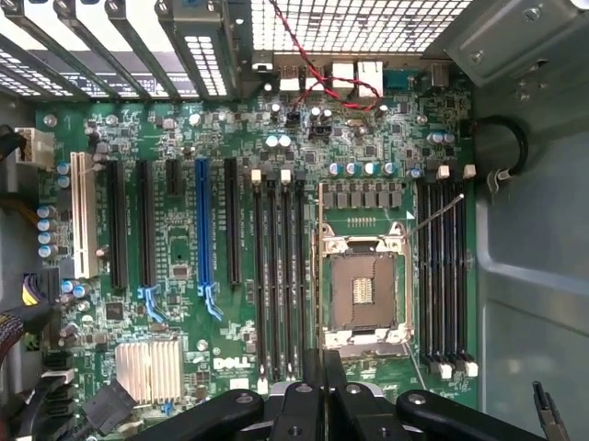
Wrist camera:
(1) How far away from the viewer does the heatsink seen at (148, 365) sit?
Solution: Approx. 261 millimeters
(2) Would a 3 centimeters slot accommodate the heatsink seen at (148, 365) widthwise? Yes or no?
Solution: No
